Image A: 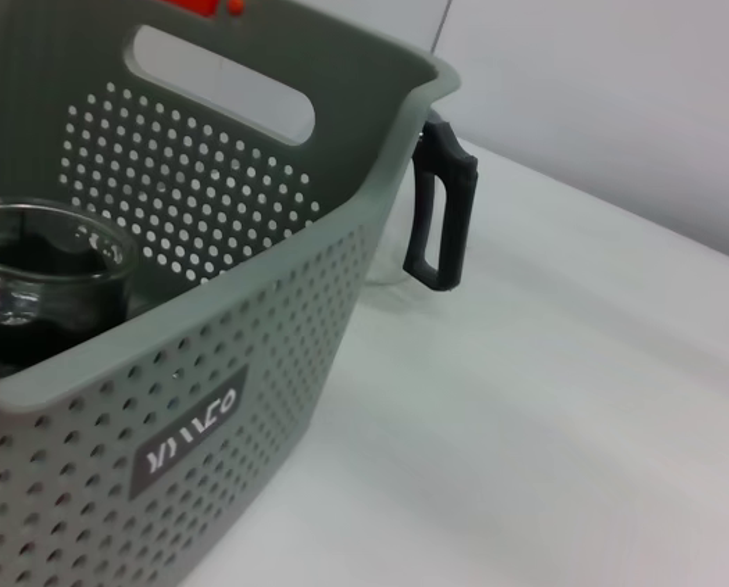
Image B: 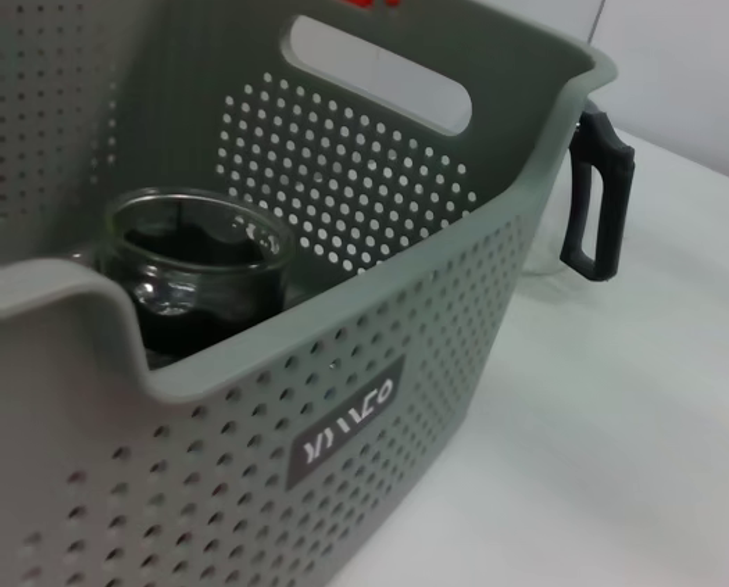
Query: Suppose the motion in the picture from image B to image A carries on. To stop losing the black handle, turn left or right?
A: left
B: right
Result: A
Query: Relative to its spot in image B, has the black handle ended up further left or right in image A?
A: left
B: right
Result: A
